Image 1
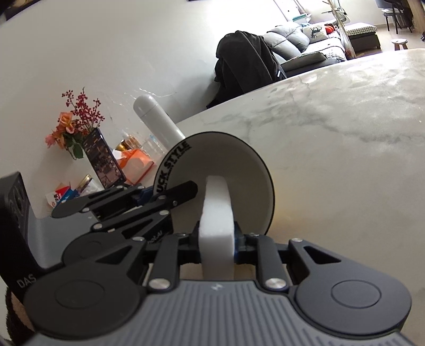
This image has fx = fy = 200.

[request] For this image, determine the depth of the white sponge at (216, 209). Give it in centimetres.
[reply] 11.0
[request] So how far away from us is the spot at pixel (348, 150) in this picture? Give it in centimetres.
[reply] 19.1
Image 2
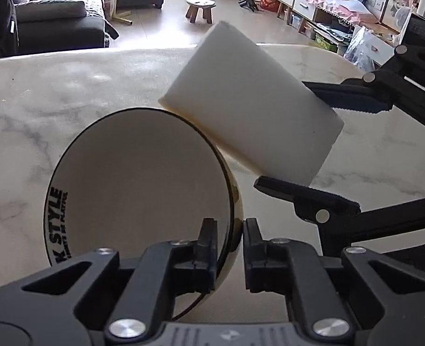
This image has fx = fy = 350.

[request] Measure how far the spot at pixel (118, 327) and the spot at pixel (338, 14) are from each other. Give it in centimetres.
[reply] 290.9
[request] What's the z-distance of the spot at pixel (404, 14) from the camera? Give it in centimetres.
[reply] 204.8
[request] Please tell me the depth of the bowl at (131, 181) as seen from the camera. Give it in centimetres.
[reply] 17.0
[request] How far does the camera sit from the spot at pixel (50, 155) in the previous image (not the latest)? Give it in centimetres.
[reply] 58.8
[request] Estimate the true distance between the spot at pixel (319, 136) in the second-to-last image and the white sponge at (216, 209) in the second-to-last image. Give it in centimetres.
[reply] 20.1
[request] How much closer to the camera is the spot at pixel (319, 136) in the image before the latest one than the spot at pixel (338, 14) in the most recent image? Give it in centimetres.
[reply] 221.6
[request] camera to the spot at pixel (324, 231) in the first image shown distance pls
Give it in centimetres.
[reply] 15.0
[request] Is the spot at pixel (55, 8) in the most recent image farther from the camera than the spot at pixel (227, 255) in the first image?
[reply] yes
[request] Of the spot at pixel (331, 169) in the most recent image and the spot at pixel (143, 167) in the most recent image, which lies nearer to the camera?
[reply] spot at pixel (143, 167) in the most recent image
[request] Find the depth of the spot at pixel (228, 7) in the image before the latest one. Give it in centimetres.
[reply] 153.6
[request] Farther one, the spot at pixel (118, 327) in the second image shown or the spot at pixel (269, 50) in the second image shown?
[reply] spot at pixel (269, 50) in the second image shown
